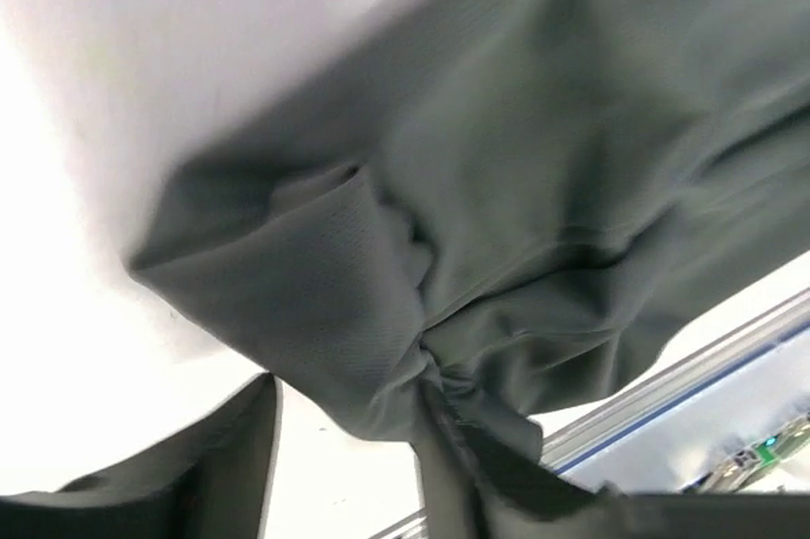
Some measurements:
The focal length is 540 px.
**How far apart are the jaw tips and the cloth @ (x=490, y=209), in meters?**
0.068 m.

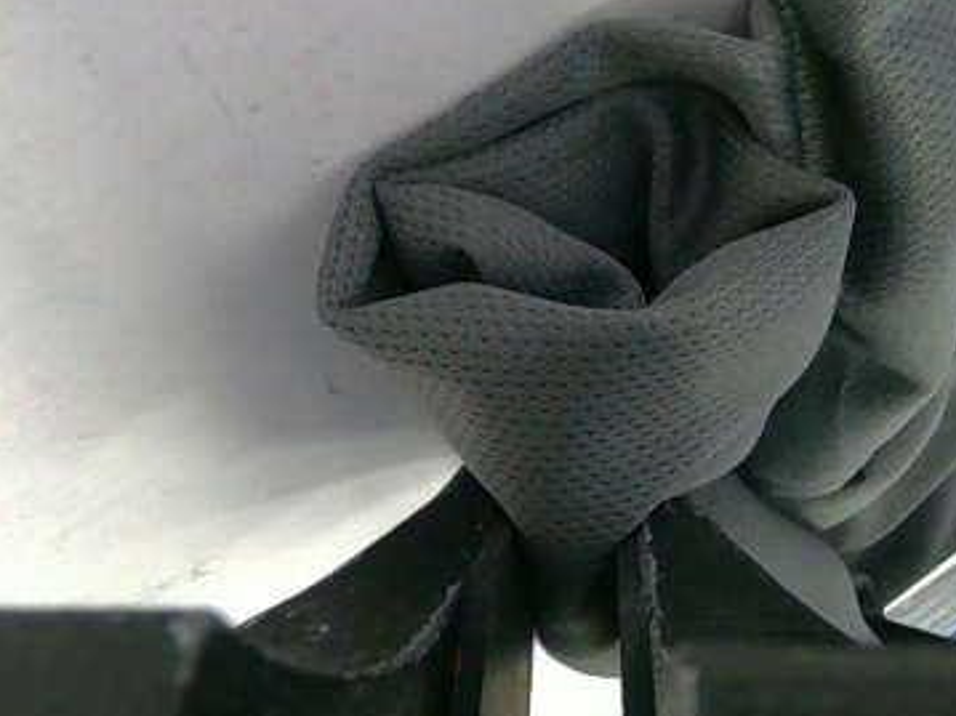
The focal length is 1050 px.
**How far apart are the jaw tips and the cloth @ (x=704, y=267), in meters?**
0.044 m.

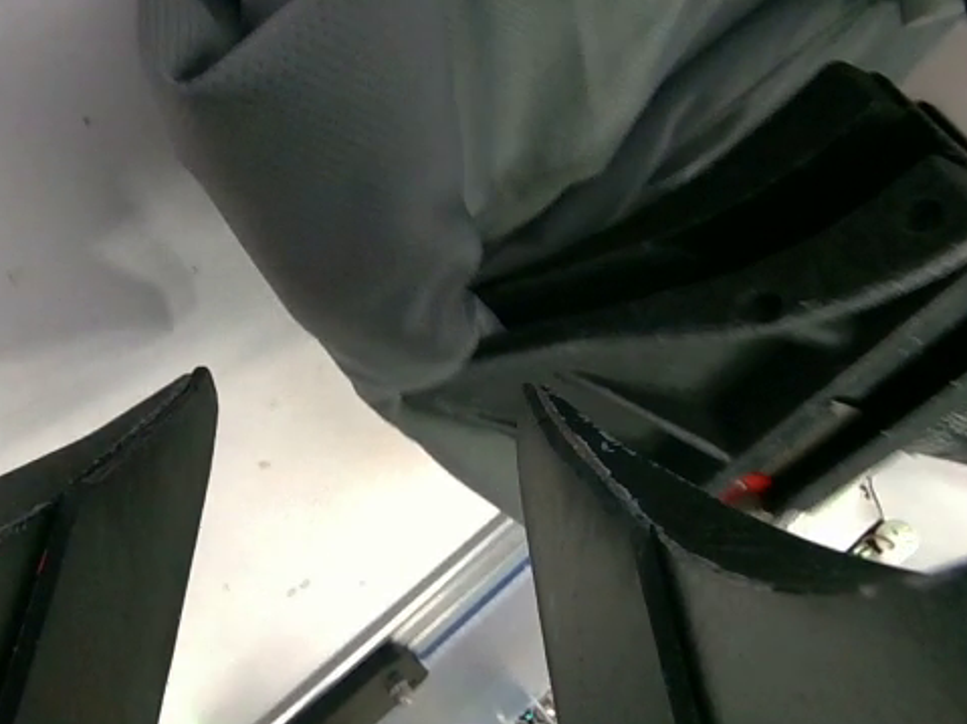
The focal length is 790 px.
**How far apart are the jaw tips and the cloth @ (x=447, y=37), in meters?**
0.067 m.

